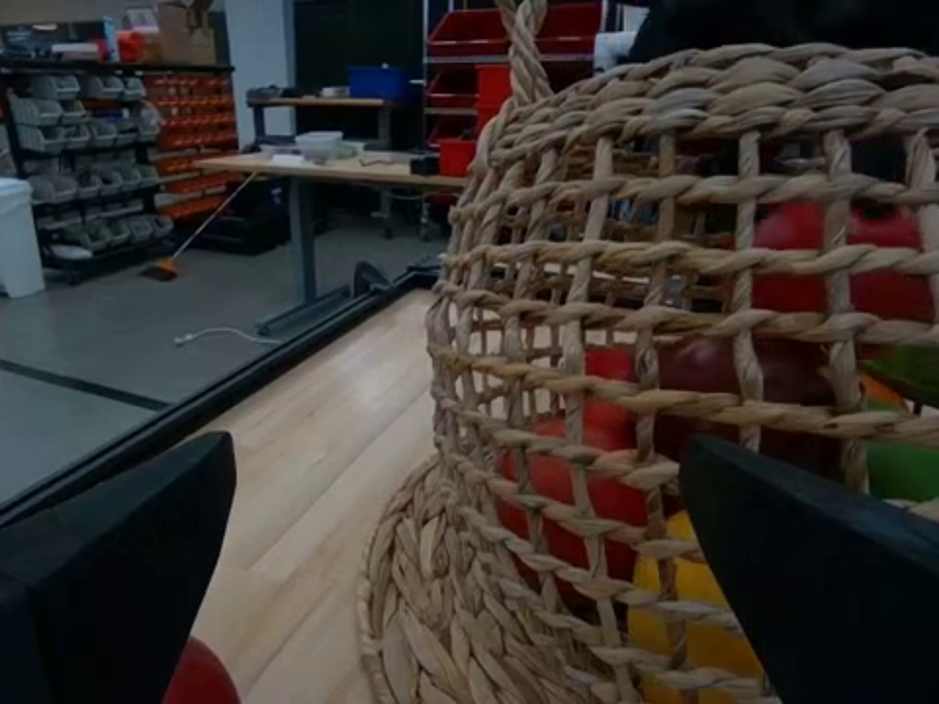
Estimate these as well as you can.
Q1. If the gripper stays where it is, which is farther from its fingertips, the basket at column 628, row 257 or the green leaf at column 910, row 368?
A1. the green leaf

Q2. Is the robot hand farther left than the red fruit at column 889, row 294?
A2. yes

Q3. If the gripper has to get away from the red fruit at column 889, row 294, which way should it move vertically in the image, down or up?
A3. down

